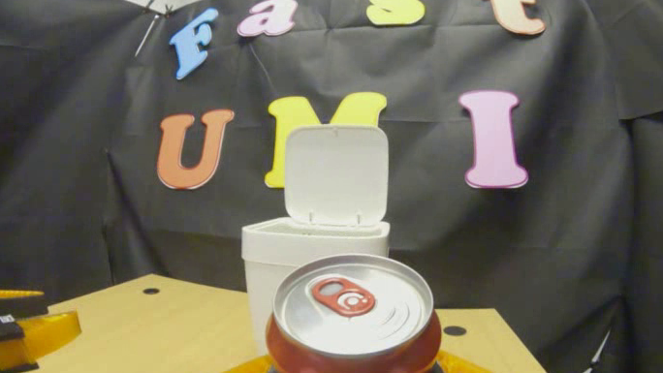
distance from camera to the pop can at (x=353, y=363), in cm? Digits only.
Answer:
8.5
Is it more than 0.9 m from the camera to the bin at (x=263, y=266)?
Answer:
no
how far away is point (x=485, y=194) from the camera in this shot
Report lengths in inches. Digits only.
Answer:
28.0
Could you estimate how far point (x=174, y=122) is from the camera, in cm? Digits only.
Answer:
100.9
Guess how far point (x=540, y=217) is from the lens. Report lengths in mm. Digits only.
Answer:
669
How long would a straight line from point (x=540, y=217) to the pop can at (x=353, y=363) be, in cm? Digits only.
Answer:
79.2
